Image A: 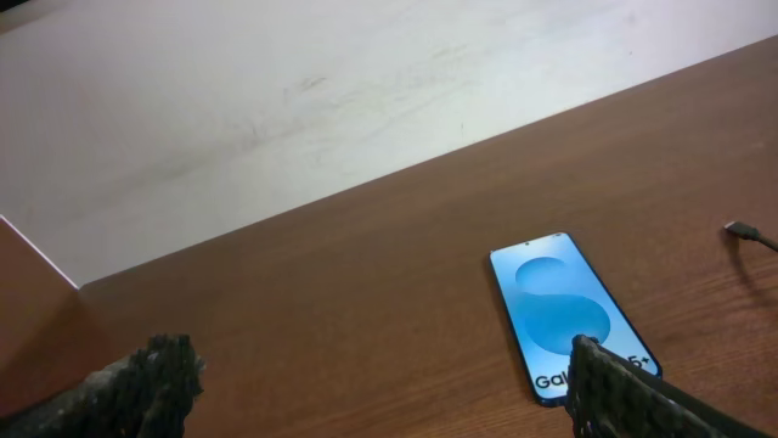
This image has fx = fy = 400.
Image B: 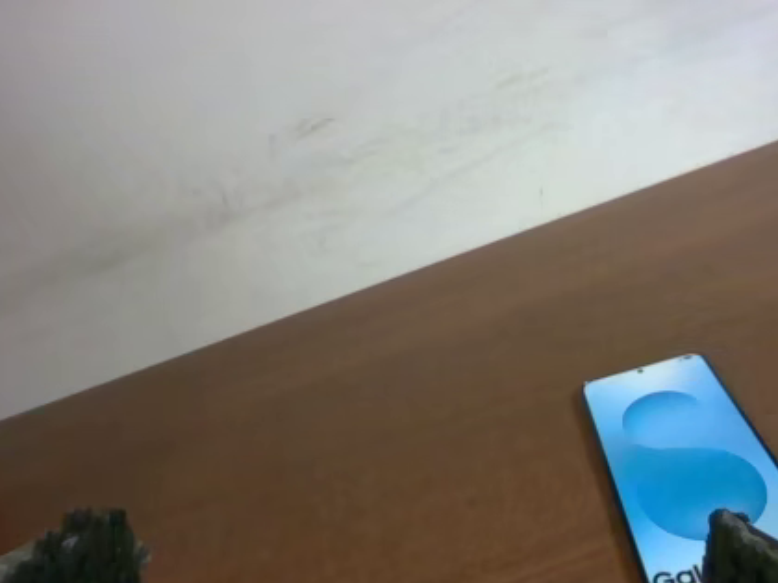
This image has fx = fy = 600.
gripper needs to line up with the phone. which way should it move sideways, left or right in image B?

Right

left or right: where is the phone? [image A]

Right

